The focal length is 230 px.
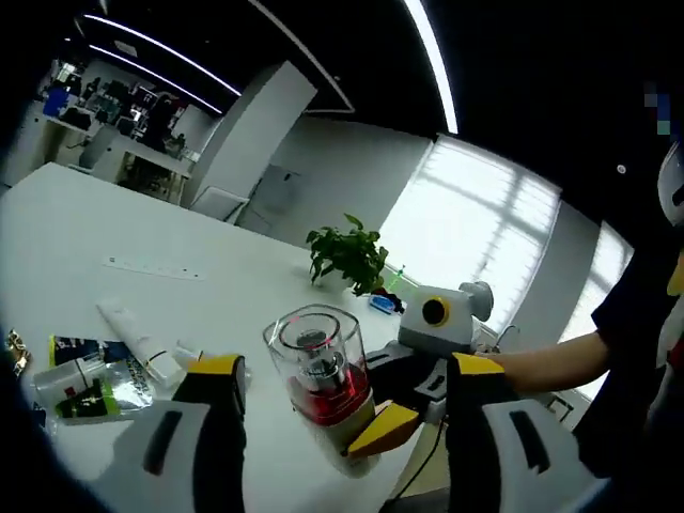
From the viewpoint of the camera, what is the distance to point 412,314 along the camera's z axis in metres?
0.205

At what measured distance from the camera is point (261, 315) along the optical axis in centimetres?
50.4

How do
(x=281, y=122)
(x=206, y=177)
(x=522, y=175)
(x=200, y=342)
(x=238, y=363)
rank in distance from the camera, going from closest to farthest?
(x=238, y=363) < (x=200, y=342) < (x=522, y=175) < (x=206, y=177) < (x=281, y=122)

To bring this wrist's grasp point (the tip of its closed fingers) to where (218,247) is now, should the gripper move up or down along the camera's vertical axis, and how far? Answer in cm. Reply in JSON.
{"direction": "up", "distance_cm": 8.0}

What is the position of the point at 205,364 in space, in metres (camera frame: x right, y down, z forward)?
(-0.063, 0.049, 0.078)

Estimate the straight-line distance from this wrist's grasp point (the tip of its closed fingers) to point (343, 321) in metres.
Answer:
0.034

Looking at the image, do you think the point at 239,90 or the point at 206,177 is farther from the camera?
the point at 239,90

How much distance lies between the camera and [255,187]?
11.961 ft

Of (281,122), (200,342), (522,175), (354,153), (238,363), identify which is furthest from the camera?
(354,153)

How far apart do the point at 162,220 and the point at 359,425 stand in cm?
85.2

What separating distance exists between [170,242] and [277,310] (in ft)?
1.265

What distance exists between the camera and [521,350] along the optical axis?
1597mm

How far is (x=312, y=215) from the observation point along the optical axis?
3002 mm

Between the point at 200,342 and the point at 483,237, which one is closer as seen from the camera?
the point at 200,342

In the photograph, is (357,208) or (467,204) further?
(357,208)

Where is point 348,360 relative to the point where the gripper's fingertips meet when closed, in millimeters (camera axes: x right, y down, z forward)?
(4, -4, -32)

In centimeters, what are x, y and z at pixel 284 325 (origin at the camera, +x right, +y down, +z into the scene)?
(-2.8, 3.2, 9.6)

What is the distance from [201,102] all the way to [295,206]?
4245mm

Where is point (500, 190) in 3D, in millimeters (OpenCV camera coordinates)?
(1710, -718, 2004)

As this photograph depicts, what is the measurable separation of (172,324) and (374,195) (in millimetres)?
2617

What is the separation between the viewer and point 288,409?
0.923ft

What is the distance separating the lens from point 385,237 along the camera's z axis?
8.474 ft

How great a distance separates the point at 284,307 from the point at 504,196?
8.136ft

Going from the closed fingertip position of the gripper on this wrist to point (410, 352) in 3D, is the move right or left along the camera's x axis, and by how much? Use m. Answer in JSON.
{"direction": "right", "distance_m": 0.064}

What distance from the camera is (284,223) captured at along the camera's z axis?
318.1 cm

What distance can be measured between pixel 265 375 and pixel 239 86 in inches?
205.72

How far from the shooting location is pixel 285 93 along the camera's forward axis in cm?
231.8
